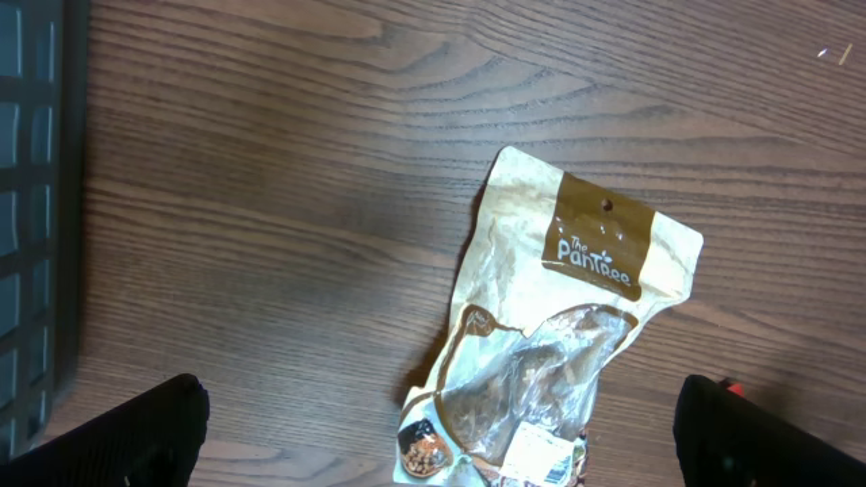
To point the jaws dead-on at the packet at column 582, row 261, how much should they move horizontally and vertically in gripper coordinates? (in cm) Move 9.0cm to the right and 5.5cm down.
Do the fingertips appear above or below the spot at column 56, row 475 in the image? In the image, the fingertips are above the spot at column 56, row 475.
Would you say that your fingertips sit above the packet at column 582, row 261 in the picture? No.
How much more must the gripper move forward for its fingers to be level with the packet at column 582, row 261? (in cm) About 16.6cm.
